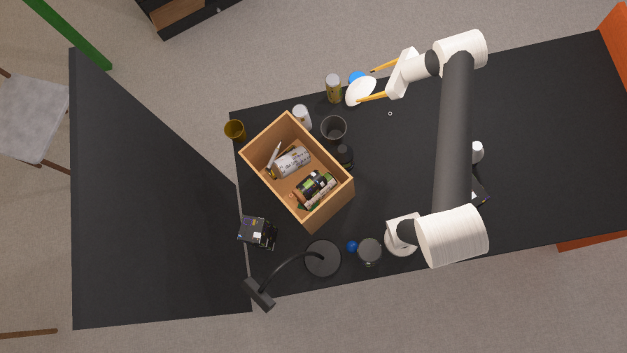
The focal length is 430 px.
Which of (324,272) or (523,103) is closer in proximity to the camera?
(324,272)

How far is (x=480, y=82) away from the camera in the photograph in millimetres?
1510

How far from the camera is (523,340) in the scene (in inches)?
81.92

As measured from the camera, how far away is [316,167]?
1.50 meters

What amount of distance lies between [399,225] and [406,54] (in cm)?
44.0

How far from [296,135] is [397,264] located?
55.3cm

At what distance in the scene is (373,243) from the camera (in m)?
1.26

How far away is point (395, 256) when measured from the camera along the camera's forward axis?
1383 mm

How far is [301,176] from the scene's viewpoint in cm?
149.3

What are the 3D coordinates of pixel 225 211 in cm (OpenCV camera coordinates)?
(-44.2, 17.4, 216.8)

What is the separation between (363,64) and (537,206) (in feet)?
4.93

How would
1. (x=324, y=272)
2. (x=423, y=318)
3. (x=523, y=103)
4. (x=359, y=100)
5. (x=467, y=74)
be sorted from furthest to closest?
1. (x=423, y=318)
2. (x=523, y=103)
3. (x=324, y=272)
4. (x=359, y=100)
5. (x=467, y=74)

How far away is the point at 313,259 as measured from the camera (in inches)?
54.92

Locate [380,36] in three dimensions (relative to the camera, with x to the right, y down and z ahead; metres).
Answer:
(0.408, -0.858, 2.631)

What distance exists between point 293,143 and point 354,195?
29.0cm

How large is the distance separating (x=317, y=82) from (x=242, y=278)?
1216 mm

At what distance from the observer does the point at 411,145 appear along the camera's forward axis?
1479mm

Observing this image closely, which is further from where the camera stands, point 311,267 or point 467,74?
point 311,267

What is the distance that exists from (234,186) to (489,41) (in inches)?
67.45

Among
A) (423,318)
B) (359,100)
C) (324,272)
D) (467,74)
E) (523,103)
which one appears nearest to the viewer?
(467,74)

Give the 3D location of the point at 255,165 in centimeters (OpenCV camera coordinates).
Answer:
(-19.7, -3.7, 145.3)

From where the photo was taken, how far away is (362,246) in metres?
1.26
